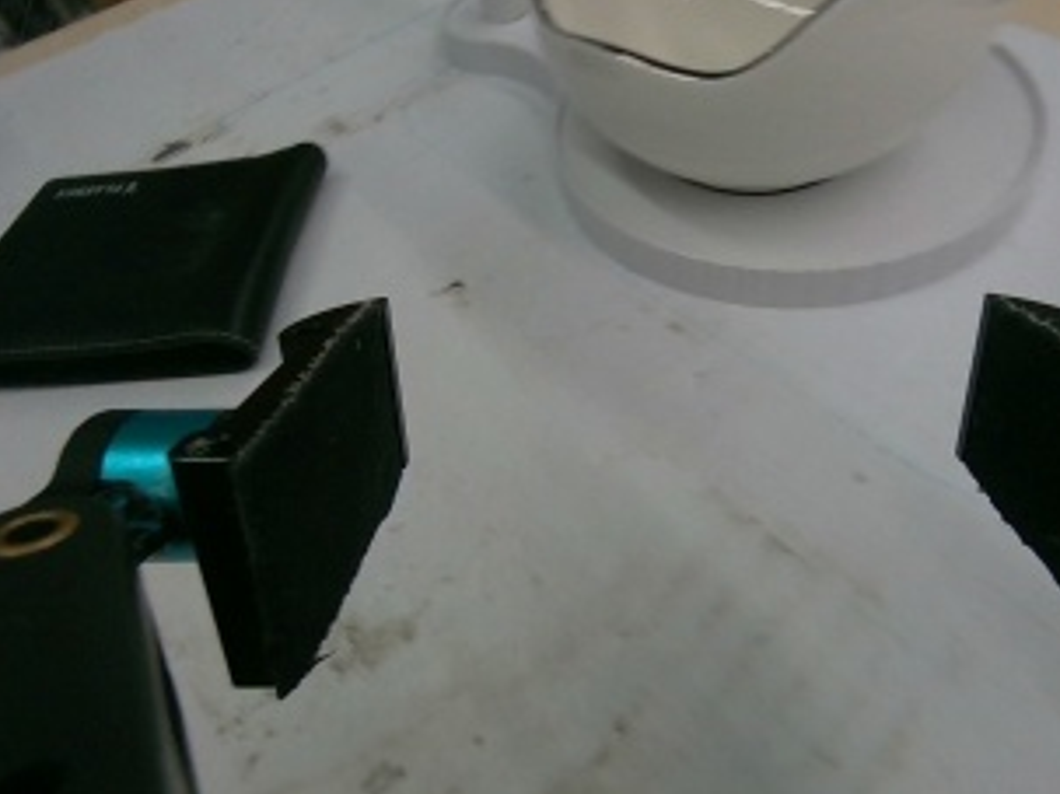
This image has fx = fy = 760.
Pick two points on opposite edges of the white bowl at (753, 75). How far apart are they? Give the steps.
Real size ≈ 10.7 cm
Edge pixels: (557, 78), (963, 78)
Size in pixels = 963 - 557 = 406 px
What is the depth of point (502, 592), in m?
0.180
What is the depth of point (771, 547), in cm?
18.0
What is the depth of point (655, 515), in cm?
18.8
